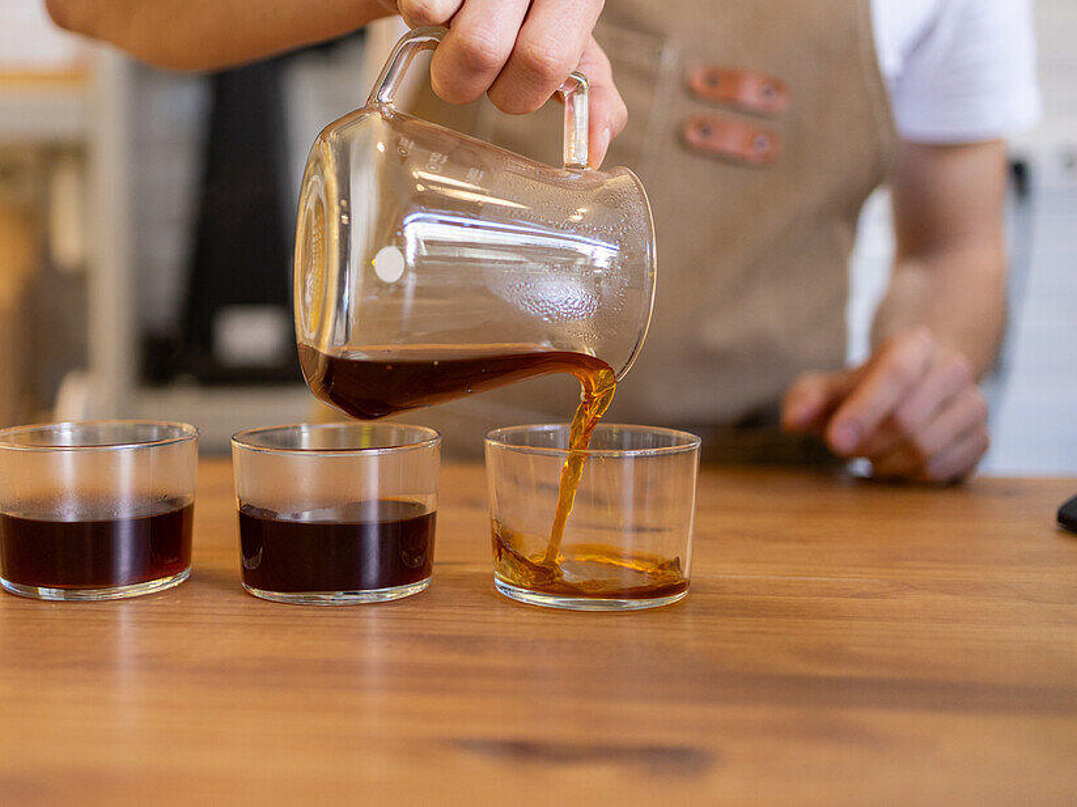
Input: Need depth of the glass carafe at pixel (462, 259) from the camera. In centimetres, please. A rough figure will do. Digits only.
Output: 68
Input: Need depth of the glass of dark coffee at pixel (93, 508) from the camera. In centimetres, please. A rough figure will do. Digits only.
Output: 73
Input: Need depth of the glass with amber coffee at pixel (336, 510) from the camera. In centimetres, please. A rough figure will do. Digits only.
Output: 72
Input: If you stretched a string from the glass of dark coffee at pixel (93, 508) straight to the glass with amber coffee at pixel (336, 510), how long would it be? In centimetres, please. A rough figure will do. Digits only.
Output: 10
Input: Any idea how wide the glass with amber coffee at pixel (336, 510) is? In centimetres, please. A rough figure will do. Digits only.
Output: 8
